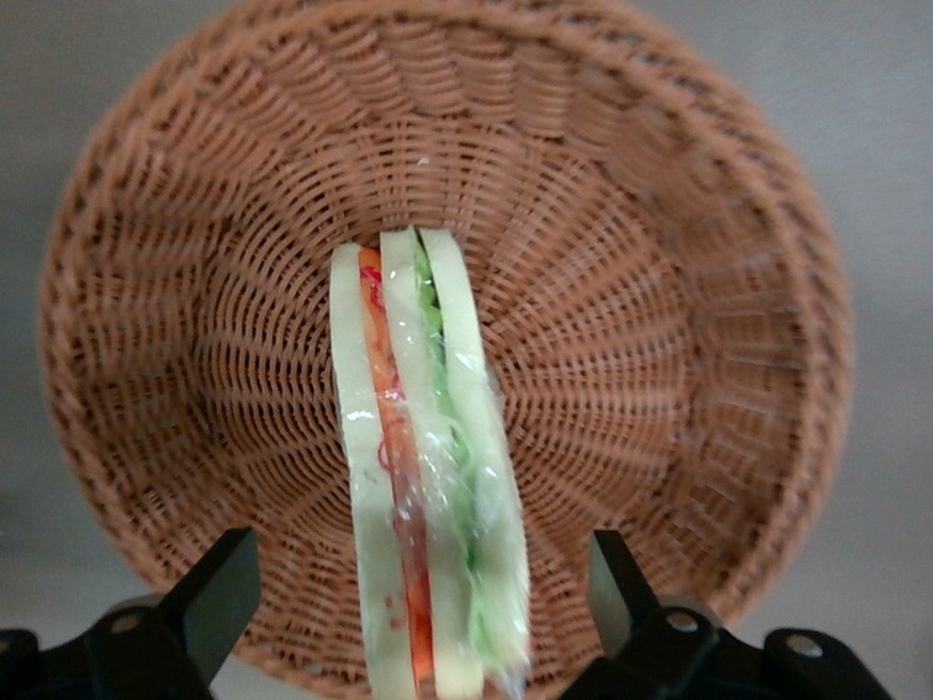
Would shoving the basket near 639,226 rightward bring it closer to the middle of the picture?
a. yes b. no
b. no
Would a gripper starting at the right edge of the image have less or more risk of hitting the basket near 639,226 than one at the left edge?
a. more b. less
a. more
